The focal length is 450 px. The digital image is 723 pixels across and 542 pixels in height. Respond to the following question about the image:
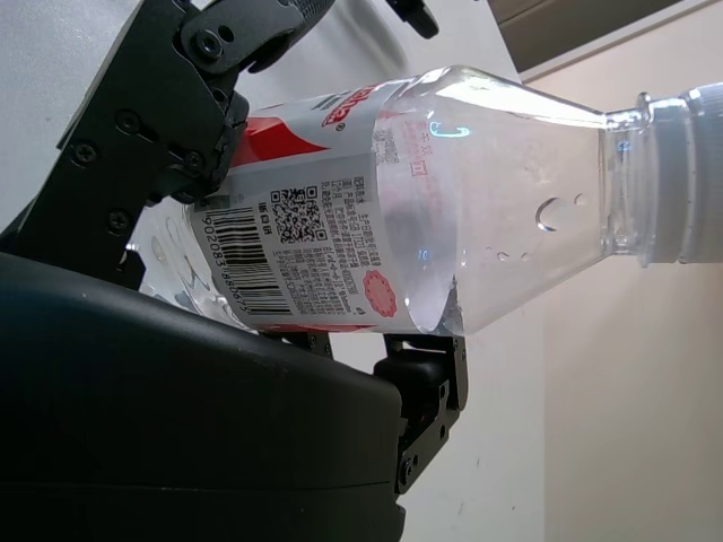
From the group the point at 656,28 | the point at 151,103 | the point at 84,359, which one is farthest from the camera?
the point at 656,28

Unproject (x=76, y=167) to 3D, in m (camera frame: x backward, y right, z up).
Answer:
(-0.063, -0.042, 0.015)

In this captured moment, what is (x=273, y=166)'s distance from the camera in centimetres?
9.0

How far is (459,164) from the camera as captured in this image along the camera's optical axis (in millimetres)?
85

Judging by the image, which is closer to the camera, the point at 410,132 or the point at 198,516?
the point at 198,516

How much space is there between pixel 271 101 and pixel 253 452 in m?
0.258

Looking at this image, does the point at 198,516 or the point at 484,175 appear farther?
the point at 484,175

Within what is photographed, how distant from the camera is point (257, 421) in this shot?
63 millimetres

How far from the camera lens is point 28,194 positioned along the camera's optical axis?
16.8cm

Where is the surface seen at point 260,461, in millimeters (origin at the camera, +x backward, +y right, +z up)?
(-63, -16, -27)

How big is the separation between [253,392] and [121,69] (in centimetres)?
5.3

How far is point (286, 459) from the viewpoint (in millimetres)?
66

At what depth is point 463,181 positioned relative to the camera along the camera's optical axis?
3.37 inches

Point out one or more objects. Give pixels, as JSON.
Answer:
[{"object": "bottle", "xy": [430, 203]}]

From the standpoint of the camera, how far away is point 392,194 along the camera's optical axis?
8.5 centimetres

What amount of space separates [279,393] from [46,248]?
0.038 meters

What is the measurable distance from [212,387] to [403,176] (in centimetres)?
5.0

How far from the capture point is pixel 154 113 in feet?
0.231
